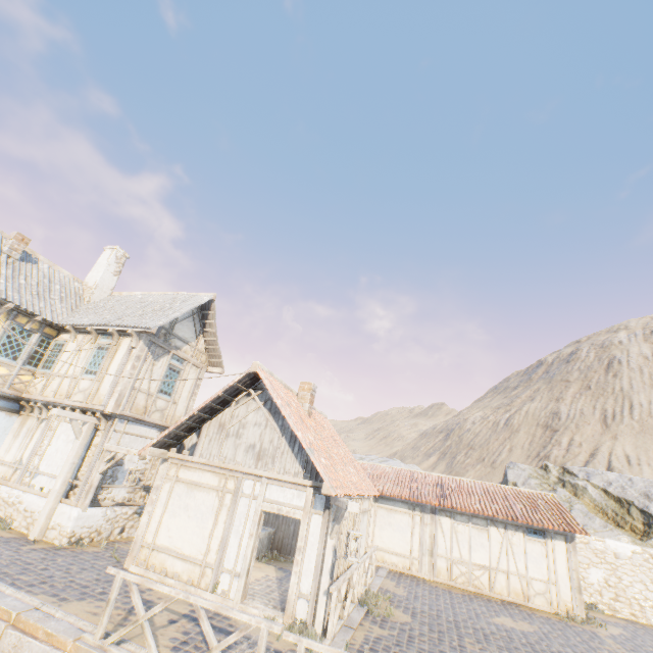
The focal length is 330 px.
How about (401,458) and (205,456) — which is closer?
(205,456)

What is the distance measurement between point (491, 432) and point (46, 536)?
63914 millimetres

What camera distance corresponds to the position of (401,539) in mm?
15406

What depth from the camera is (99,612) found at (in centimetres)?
669

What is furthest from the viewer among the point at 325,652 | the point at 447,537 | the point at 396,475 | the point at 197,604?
the point at 396,475

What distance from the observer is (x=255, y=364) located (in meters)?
9.90

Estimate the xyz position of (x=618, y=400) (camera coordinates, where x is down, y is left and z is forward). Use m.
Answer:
(11.25, -44.46, 49.66)

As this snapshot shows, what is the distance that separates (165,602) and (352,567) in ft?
17.5

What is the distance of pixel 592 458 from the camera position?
39688mm

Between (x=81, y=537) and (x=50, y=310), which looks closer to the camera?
(x=81, y=537)

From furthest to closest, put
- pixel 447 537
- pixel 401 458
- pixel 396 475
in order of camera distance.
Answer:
pixel 401 458 > pixel 396 475 > pixel 447 537

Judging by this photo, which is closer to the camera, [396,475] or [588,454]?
[396,475]

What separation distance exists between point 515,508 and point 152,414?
54.1 ft

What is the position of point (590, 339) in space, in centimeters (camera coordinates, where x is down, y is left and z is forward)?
(304, -6291, 7788)

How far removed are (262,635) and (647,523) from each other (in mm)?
23502

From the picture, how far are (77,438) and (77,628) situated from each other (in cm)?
698

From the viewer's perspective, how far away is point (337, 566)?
27.8ft

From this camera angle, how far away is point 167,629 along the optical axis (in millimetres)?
6582

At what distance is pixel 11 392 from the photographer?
12.4m

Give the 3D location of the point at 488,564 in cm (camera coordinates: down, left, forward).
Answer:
(1032, -700, 1414)

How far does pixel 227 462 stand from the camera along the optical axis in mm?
9680

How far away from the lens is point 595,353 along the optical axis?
2623 inches

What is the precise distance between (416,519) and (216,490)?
1066 centimetres
